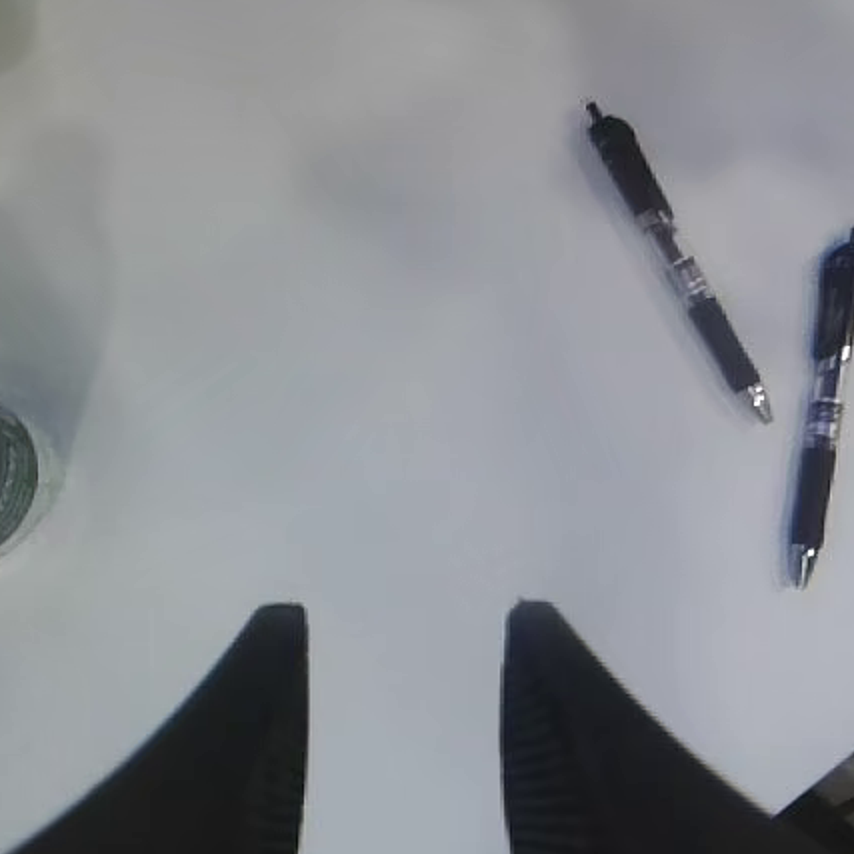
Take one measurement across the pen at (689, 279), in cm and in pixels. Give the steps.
True span ≈ 14.6 cm
Edges: (595, 104), (767, 422)
Span in pixels = √((767 - 595)² + (422 - 104)²) = 362 px
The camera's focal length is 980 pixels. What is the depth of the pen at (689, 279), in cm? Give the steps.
Depth = focal length · true span / span in pixels = 980 · 14.6 / 362 = 39.5 cm
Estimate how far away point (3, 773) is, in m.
0.35
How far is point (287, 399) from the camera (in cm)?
38.0
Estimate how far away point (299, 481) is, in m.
0.38
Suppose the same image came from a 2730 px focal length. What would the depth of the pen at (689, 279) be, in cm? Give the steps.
Depth = focal length · true span / span in pixels = 2730 · 14.6 / 362 = 110.1 cm
